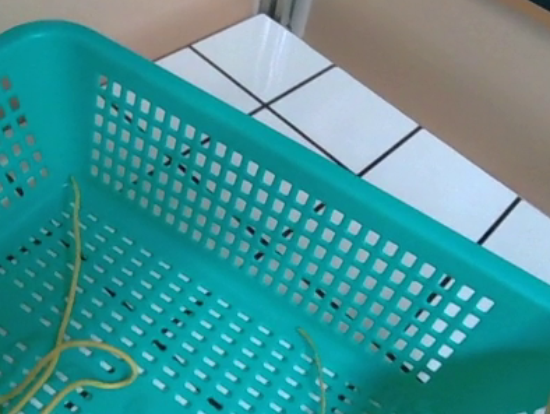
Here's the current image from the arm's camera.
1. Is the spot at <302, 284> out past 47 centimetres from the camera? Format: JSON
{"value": false}
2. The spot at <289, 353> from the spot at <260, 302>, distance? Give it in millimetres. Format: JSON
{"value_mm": 37}
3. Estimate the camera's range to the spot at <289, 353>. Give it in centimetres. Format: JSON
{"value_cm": 33.1}
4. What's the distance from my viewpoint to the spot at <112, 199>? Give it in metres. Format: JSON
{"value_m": 0.370}
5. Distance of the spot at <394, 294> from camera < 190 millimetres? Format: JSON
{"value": false}
